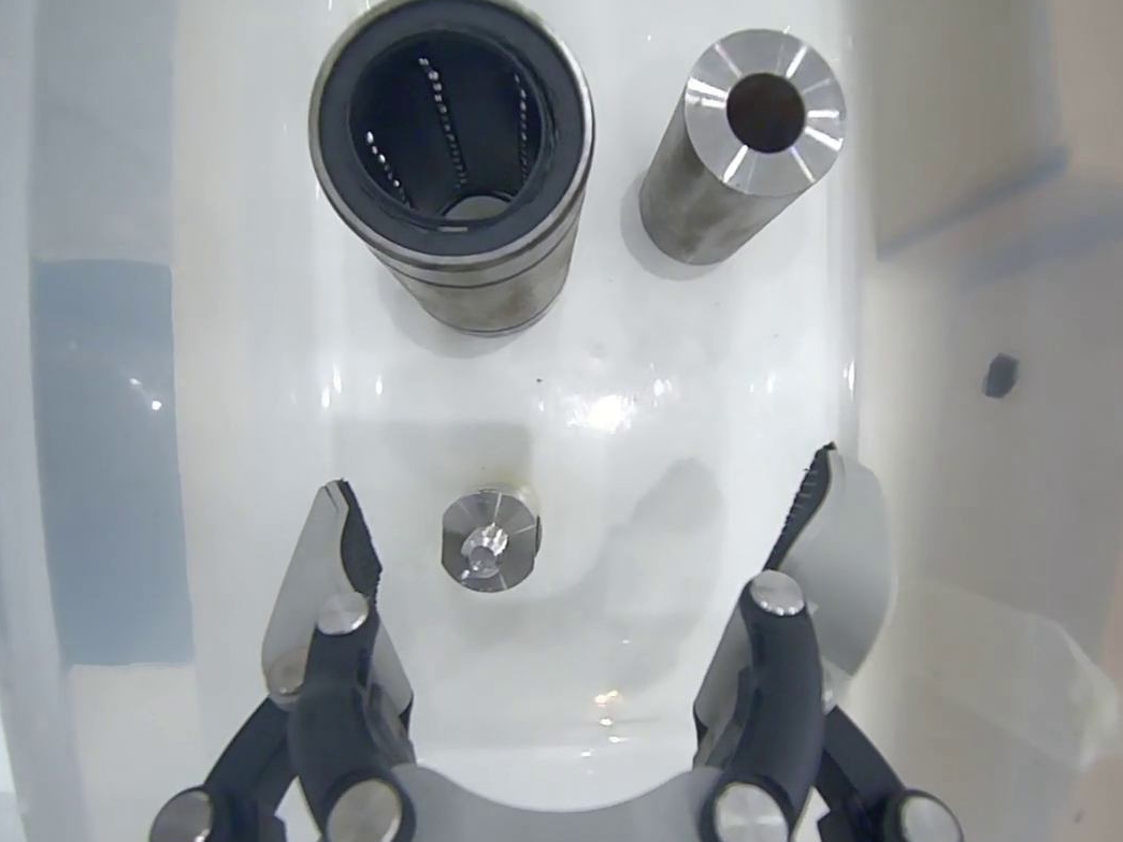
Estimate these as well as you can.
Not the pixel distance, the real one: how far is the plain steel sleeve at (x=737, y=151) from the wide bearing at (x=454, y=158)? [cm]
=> Straight line: 7.1 cm.
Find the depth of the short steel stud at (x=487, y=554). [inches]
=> The depth is 4.7 in.
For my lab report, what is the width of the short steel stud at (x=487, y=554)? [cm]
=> Around 2.4 cm across.
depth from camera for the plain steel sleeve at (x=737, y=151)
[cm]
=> I'd say 11.2 cm.
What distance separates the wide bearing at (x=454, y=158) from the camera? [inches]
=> 5.1 in or so.
